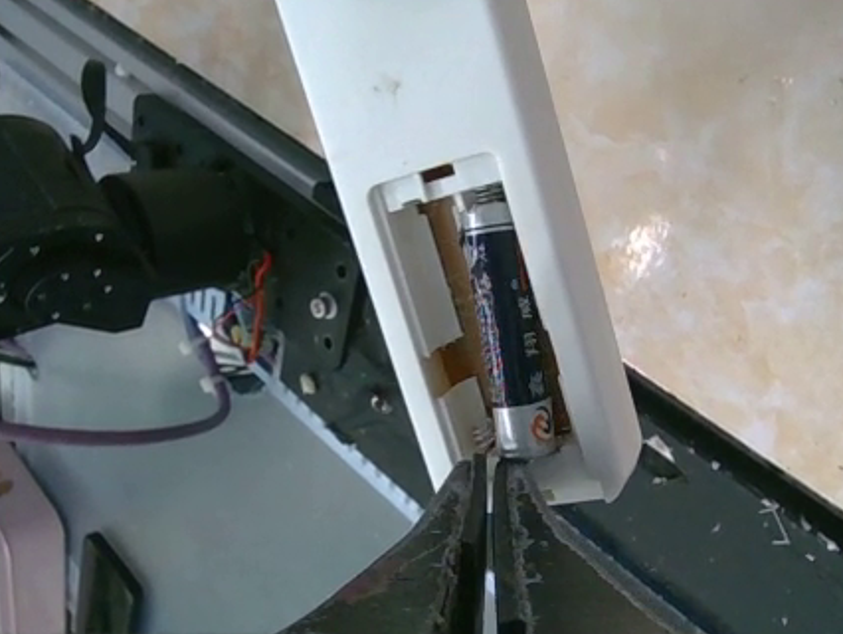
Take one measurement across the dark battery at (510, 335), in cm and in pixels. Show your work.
True size: about 4.5 cm
Edges: (486, 188), (530, 458)
Size in the image = sqrt((530 - 486)^2 + (458 - 188)^2) = 274 px
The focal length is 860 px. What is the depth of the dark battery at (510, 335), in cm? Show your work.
Distance = focal length * true size / size in the image = 860 * 4.5 / 274 = 14.1 cm
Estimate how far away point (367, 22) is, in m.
0.13
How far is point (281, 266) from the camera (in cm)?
42.8
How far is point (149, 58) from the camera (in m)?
0.48
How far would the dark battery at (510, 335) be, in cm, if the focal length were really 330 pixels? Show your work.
Distance = focal length * true size / size in the image = 330 * 4.5 / 274 = 5.4 cm
